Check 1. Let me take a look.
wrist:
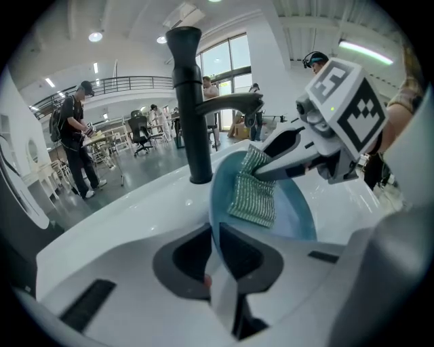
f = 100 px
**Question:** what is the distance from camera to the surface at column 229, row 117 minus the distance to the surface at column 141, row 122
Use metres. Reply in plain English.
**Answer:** The surface at column 229, row 117 sits 2.09 metres further back.

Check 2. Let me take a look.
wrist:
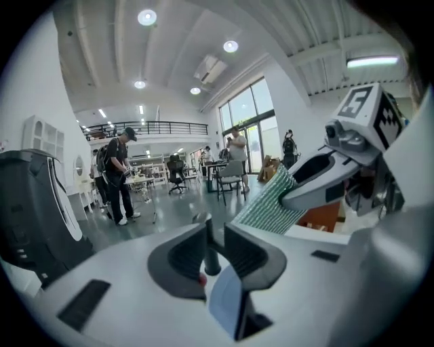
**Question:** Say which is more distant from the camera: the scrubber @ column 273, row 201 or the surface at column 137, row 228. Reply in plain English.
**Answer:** That's the surface at column 137, row 228.

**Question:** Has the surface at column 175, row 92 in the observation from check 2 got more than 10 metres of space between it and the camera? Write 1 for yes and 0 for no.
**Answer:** 0

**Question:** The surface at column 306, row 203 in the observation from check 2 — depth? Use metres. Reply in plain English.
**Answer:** Maybe 0.09 metres.

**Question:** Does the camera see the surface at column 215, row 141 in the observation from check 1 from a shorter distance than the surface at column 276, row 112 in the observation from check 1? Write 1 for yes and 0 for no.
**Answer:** 1

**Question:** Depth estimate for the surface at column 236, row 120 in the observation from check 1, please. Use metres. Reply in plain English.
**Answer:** The depth is 3.15 metres.

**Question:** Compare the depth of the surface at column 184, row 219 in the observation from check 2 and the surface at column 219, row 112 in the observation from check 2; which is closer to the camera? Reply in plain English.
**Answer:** Should be the surface at column 184, row 219 in the observation from check 2.

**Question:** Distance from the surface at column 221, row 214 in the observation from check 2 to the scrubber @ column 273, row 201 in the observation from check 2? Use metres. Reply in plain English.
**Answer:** It comes to 1.48 metres.

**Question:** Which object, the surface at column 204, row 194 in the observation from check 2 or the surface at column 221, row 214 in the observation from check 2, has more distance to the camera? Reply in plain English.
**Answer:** The surface at column 204, row 194 in the observation from check 2 is farther.

